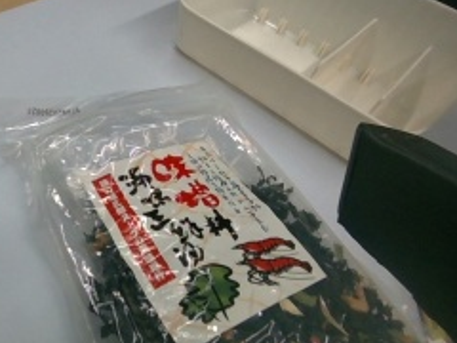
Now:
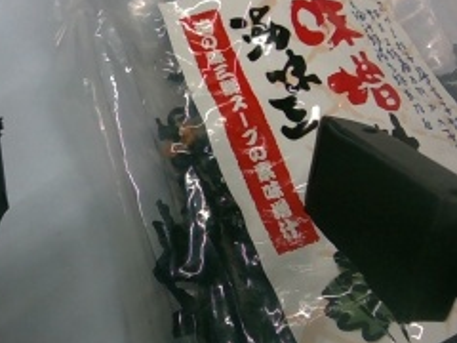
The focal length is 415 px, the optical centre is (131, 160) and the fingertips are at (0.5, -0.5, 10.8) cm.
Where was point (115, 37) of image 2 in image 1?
[58, 196]
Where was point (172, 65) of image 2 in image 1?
[89, 205]
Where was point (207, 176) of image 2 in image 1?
[113, 256]
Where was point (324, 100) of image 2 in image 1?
[173, 208]
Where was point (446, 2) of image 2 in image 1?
[251, 145]
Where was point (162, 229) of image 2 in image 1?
[93, 290]
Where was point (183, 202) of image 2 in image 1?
[101, 271]
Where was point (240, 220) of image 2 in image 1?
[132, 275]
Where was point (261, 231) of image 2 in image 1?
[144, 279]
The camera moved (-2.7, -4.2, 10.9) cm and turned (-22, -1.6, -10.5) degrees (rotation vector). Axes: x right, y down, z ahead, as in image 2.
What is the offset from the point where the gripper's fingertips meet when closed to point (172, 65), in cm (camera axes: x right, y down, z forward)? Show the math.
Match in image 1: (89, 205)
Lens distortion: small
Without the rotation = (89, 205) rotated by (22, 1.6, 10.5) degrees = (107, 36)
Shift in x = 107 − 172 = -65 px
Pixels from centre = 107 − 131 = -24 px
Depth = (focal length × move right − pixels from centre × move ahead) ÷ shift = (415 × (-2.7) − (-24) × 10.9) ÷ (-65) = (-1120.5 − (-261.6)) ÷ (-65) = -858.9 ÷ (-65) = 13.2 cm
Right of the camera = (x − centre x) × depth ÷ focal length = (172 − 131) × 13.2 ÷ 415 = 1.3 cm
Down from the camera = (y − centre y) × depth ÷ focal length = (65 − 160) × 13.2 ÷ 415 = -3.0 cm
Offset = (right, down, depth) − fingertips = (1.3, -3.0, 13.2) − (0.5, -0.5, 10.8) = (0.8, -2.5, 2.4) cm
Between the fingers? no
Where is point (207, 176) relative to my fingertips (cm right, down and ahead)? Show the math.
Match in image 1: (113, 256)
Lens distortion: small
Without the rotation = (113, 256) rotated by (22, 1.6, 10.5) degrees = (122, 92)
Shift in x = 122 − 207 = -85 px
Pixels from centre = 122 − 131 = -9 px
Depth = (focal length × move right − pixels from centre × move ahead) ÷ shift = (415 × (-2.7) − (-9) × 10.9) ÷ (-85) = (-1120.5 − (-98.1)) ÷ (-85) = -1022.4 ÷ (-85) = 12.0 cm
Right of the camera = (x − centre x) × depth ÷ focal length = (207 − 131) × 12.0 ÷ 415 = 2.2 cm
Down from the camera = (y − centre y) × depth ÷ focal length = (176 − 160) × 12.0 ÷ 415 = 0.5 cm
Offset = (right, down, depth) − fingertips = (2.2, 0.5, 12.0) − (0.5, -0.5, 10.8) = (1.7, 1.0, 1.2) cm
Between the fingers? maybe
